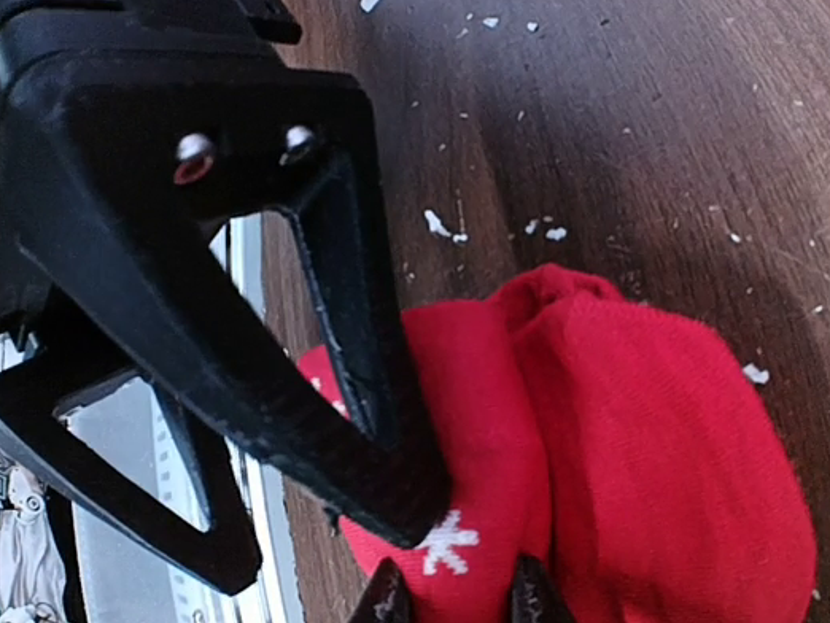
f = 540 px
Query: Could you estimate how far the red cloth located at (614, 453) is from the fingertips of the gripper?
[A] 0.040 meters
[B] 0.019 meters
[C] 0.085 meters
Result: A
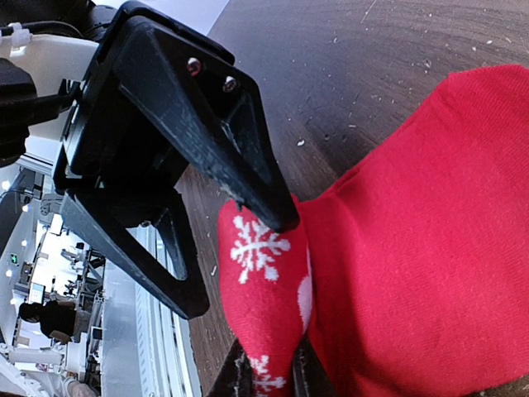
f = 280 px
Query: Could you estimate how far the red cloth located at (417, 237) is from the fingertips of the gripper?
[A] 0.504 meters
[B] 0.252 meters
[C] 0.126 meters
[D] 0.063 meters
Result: D
